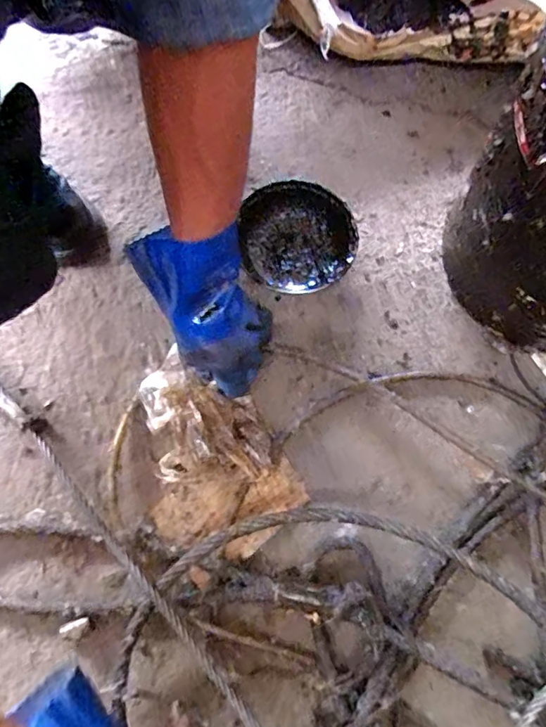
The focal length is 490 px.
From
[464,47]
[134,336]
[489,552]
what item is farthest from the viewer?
[464,47]

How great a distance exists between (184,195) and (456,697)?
0.549 metres

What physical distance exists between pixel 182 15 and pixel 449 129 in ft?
1.674

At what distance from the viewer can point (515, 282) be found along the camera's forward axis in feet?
1.592

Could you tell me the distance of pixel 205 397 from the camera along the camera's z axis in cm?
53.9

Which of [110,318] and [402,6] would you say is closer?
[110,318]

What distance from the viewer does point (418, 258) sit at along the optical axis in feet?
2.046

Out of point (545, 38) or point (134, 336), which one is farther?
point (134, 336)

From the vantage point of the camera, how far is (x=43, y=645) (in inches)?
20.10

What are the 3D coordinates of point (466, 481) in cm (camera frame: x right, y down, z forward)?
(21.7, 13.3, 54.7)

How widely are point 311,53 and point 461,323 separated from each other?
0.457 meters

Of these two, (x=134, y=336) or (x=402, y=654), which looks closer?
(x=402, y=654)

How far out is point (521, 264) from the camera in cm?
45.3

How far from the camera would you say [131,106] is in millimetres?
701

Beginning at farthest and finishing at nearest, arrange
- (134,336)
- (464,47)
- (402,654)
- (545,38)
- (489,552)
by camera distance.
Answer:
(464,47)
(134,336)
(489,552)
(402,654)
(545,38)

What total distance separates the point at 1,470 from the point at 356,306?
1.496 feet

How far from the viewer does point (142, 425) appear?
22.23 inches

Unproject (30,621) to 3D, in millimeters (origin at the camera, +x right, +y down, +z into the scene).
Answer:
(-255, 271, 511)

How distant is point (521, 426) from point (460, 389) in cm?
7.7

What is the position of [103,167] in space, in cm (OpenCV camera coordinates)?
(-23.0, -26.5, 65.8)

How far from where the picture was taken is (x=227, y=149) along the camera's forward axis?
0.376 meters

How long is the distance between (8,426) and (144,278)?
0.832 feet

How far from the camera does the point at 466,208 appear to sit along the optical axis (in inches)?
20.67
